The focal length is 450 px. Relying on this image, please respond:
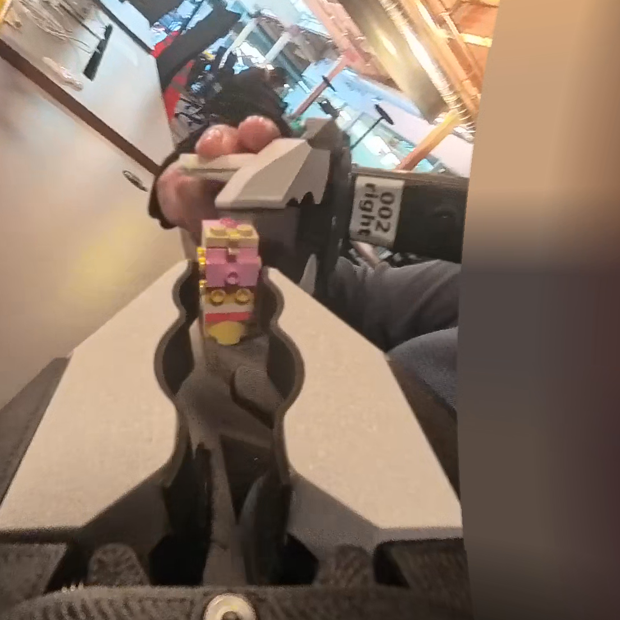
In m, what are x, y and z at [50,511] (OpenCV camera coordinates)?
(-0.038, 0.029, 0.059)

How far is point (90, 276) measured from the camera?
29.5 centimetres

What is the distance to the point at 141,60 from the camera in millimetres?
1260

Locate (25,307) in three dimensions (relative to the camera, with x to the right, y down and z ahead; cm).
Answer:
(-15.6, -0.2, 22.2)

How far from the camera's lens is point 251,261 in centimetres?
13.4

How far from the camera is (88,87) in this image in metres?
0.611

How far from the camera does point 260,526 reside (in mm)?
265

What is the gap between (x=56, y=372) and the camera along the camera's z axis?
0.273ft

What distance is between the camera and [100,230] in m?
0.355

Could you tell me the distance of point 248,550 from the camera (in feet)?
0.840

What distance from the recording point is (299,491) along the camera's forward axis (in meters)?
0.070

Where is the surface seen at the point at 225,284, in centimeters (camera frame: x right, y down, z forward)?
(-2.8, -0.8, 13.6)
